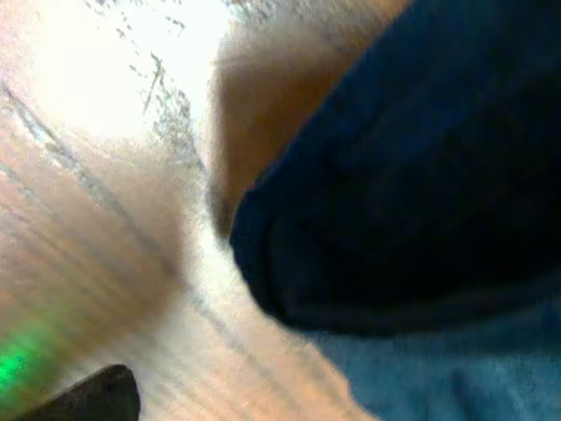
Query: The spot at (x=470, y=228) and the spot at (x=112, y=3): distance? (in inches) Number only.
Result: 3.3
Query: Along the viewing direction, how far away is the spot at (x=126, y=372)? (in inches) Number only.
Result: 3.8
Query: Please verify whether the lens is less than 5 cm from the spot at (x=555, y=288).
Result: nope
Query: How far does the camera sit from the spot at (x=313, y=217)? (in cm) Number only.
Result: 10.9
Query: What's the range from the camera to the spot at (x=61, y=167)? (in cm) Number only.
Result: 11.4
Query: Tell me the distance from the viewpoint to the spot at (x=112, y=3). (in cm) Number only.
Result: 9.5
